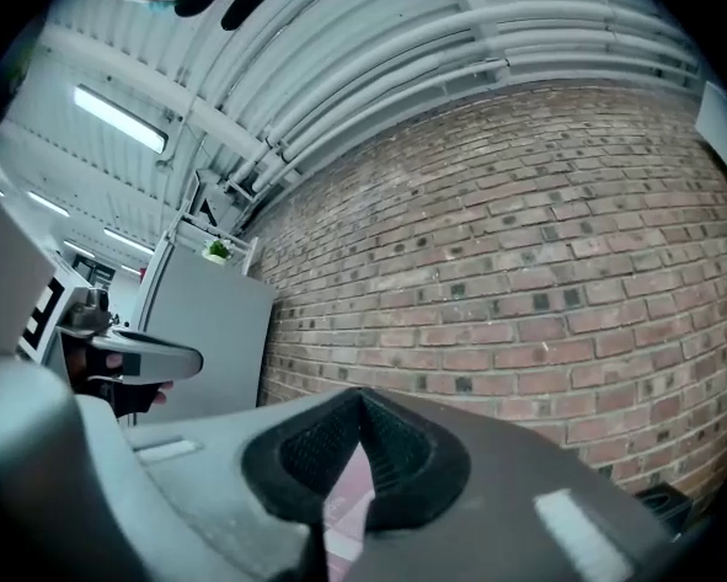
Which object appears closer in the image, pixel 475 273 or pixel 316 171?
pixel 475 273

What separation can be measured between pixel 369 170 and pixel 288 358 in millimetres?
1022

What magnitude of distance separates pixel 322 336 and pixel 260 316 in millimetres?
344

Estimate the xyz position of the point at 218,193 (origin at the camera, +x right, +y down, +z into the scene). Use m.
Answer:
(-1.437, -0.983, 1.455)

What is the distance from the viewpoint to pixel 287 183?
5.348ft

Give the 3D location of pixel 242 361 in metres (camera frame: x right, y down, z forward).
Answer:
(-0.519, 0.300, 0.687)

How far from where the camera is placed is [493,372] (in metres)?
0.353

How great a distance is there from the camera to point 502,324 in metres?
0.377

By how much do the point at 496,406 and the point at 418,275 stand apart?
0.399 meters

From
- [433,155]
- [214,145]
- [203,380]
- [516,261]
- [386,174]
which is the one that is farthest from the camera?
[214,145]

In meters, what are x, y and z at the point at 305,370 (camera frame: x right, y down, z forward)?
(-0.226, 0.313, 0.675)

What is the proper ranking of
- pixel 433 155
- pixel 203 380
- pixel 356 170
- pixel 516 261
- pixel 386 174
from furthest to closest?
1. pixel 356 170
2. pixel 386 174
3. pixel 433 155
4. pixel 203 380
5. pixel 516 261

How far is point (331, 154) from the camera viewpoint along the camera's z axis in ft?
4.001

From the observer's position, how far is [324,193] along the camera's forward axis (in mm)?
1094

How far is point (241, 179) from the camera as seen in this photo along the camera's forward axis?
52.83 inches

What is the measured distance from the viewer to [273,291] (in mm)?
868

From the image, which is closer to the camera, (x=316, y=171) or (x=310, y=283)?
(x=310, y=283)

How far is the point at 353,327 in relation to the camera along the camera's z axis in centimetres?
61.6

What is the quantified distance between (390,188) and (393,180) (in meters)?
0.055

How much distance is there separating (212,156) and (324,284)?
2054 mm

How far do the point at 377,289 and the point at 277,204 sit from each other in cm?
155.4

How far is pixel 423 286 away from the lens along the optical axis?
20.71 inches
